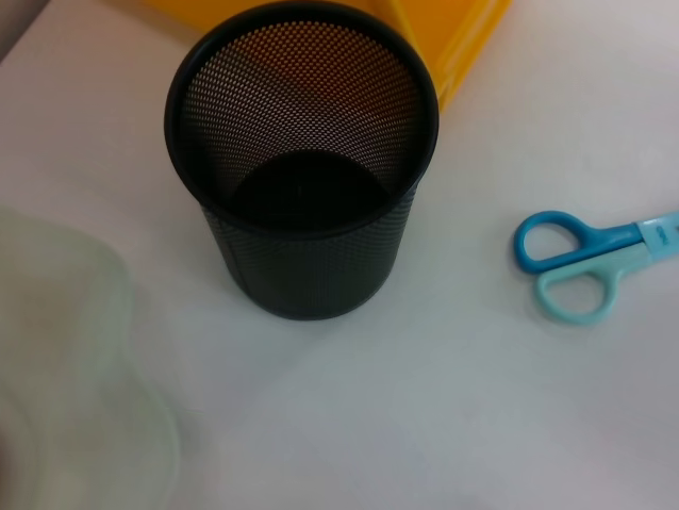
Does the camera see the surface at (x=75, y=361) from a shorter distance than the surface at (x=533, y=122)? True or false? True
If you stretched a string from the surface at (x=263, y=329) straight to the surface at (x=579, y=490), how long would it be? 14.1 cm
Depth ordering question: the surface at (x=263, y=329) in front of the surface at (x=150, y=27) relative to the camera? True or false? True
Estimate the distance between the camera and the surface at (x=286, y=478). 25.6 cm
